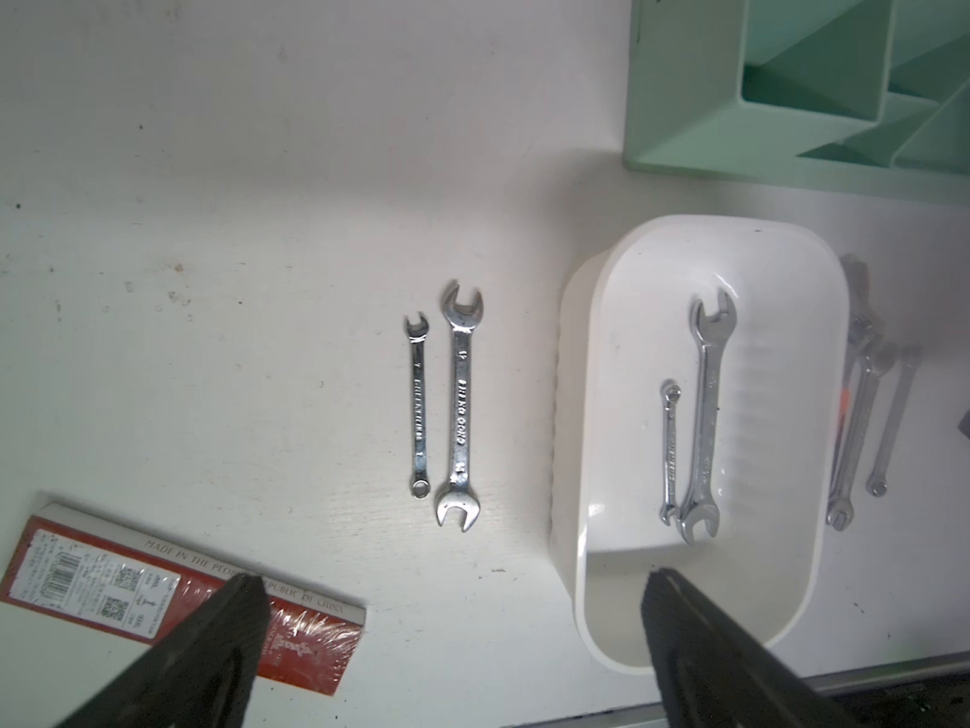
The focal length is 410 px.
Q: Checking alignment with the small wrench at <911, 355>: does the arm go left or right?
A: right
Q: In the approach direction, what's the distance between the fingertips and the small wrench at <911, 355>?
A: Around 23.8 centimeters forward.
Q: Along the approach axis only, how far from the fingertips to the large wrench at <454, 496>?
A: About 14.1 centimeters.
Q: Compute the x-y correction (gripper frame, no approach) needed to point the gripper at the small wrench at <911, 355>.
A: Shift 37.3 centimeters right and 6.1 centimeters down.
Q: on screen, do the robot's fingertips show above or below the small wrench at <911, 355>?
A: In the shot, the robot's fingertips are below the small wrench at <911, 355>.
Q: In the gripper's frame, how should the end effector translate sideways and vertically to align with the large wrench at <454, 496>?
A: Move 0.3 centimeters left and 11.1 centimeters down.
